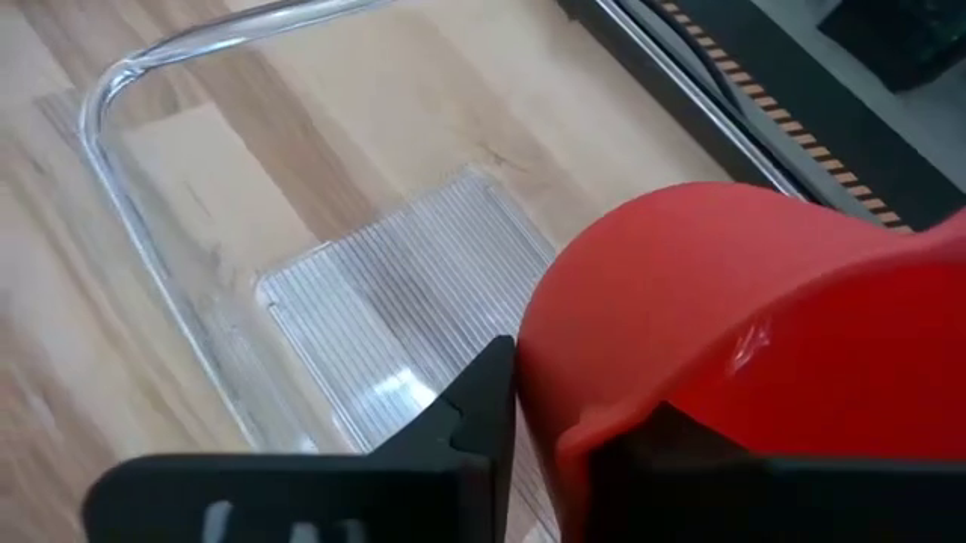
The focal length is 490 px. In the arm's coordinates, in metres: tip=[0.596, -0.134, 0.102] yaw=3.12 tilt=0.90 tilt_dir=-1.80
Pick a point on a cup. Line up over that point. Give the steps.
Cup: at (710, 315)
Going straight down, the gripper lands at: (536, 356)
Error right in the image: about 0.012 m
Error up in the image: about -0.007 m (measured in the arm's xy plane; from this camera angle, the point appears above the landing spot)
Image right, in the arm's axes = (cos(yaw), sin(yaw)) = (cos(3.12), sin(3.12)) = (-1.000, 0.022)
Image up, in the arm's axes = (-sin(yaw), cos(yaw)) = (-0.022, -1.000)
Move = error right * image right + error up * image up = 0.012 * (-1.000, 0.022) + (-0.007) * (-0.022, -1.000) = (-0.012, 0.007) m
New position = tip + move = (0.596, -0.134) + (-0.012, 0.007) = (0.584, -0.127) m
Length of the move = sqrt((-0.012)^2 + 0.007^2) = 0.014 m
Lined up before the move (within 0.02 m)? 0.014 < 0.02, so yes
